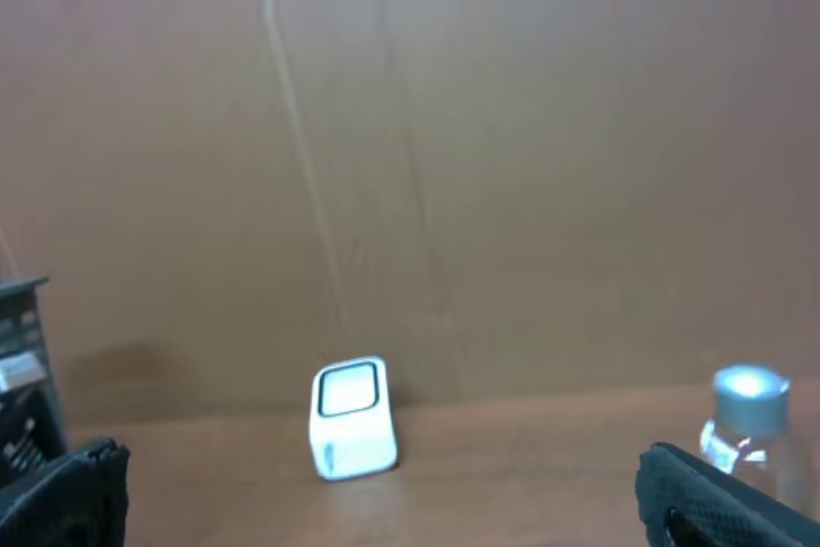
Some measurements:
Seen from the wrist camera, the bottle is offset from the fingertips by 174 mm right.
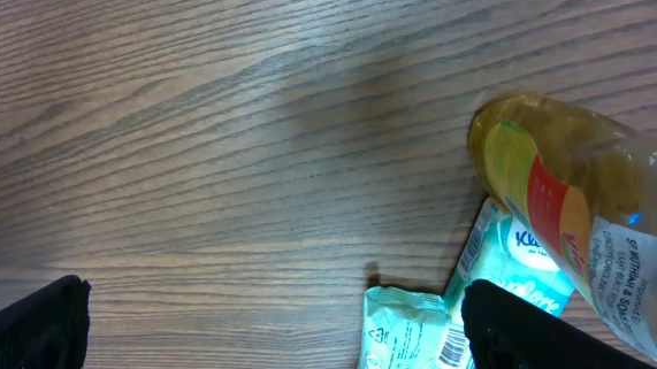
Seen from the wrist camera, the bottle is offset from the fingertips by 88 mm right.
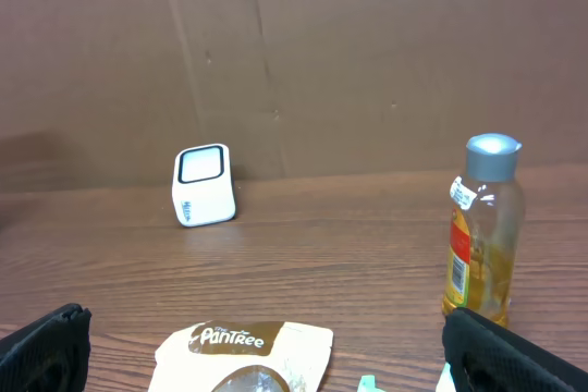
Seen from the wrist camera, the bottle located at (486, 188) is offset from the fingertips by 143 mm right.
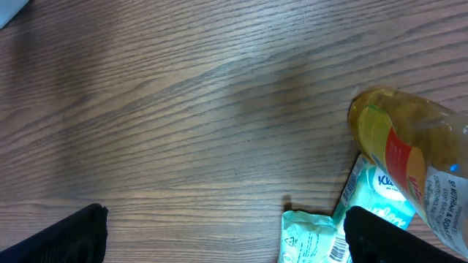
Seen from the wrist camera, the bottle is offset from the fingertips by 87 mm right.
